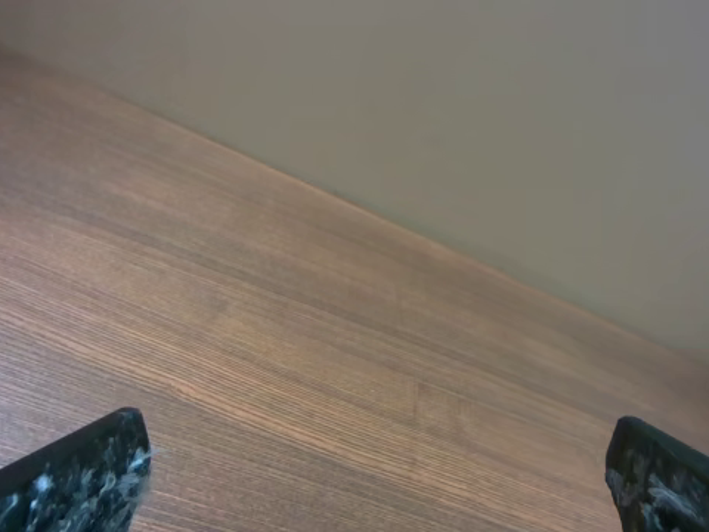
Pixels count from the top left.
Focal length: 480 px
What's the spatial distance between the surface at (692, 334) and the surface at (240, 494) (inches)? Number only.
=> 27.4
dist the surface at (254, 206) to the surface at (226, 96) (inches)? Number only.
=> 6.8
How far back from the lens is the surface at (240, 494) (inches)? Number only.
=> 10.2
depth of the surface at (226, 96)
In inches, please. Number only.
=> 23.8
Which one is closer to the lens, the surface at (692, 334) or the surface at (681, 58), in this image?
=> surface at (681, 58)
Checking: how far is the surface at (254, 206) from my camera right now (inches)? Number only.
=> 20.7
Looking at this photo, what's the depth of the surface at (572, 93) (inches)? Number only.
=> 21.5
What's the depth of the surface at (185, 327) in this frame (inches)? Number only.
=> 13.5
